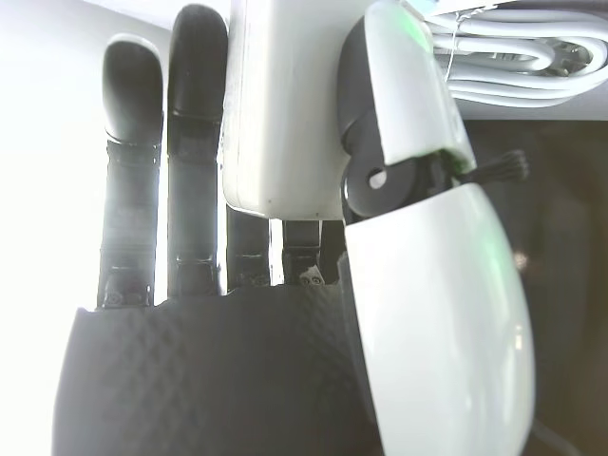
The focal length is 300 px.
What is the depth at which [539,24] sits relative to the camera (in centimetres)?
16.0

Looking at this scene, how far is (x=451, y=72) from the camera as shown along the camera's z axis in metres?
0.196

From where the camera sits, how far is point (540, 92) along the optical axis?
199mm

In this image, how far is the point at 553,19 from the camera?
159 millimetres

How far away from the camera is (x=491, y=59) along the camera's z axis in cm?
19.4

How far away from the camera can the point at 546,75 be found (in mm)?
194
